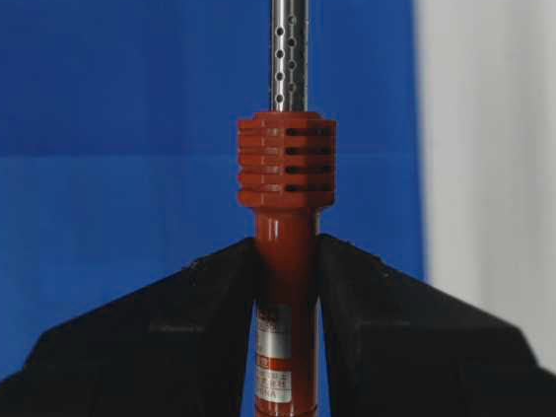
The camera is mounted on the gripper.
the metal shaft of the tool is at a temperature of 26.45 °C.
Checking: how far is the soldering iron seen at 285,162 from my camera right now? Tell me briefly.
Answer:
I'd say 151 millimeters.
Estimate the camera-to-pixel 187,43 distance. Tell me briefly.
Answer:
295 millimeters.
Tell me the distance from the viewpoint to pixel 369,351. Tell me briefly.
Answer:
Depth: 79 millimeters.
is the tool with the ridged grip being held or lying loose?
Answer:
it's being held between the gripper's fingers.
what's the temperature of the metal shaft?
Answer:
26.45 °C
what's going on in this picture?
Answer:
a gripper with black fingers is holding a tool with an orange-red handle and a metal shaft with holes in it. behind it there's a blue surface, with a pale grey strip along the right side.
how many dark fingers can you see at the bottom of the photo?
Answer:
two
